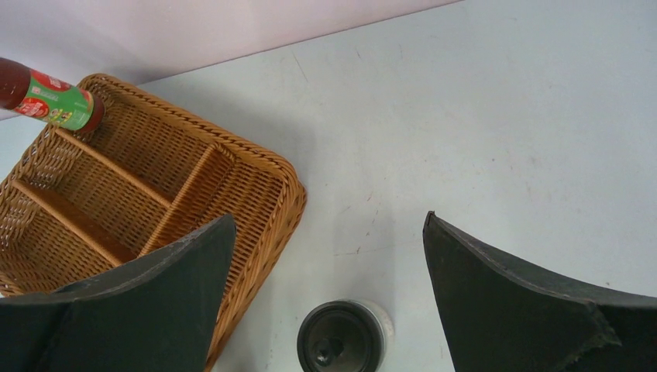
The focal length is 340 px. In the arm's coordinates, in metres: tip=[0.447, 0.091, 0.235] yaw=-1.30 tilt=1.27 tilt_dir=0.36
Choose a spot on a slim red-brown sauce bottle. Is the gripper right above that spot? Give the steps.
Slim red-brown sauce bottle: at (44, 98)
Spot straight below the gripper: (386, 275)
Offset right in the picture ~ -0.354 m
Offset up in the picture ~ 0.187 m
Picture right, in the arm's axes = (cos(yaw), sin(yaw)) = (cos(-1.30), sin(-1.30)) = (0.267, -0.964)
Picture up, in the arm's axes = (-sin(yaw), cos(yaw)) = (0.964, 0.267)
Move = offset right * picture right + offset up * picture up = -0.354 * (0.267, -0.964) + 0.187 * (0.964, 0.267) = (0.086, 0.391) m
New position = tip + move = (0.447, 0.091) + (0.086, 0.391) = (0.533, 0.482) m
Length of the move = sqrt(0.086**2 + 0.391**2) = 0.400 m
Lined up (within 0.02 m)? 0.400 >= 0.02, so no
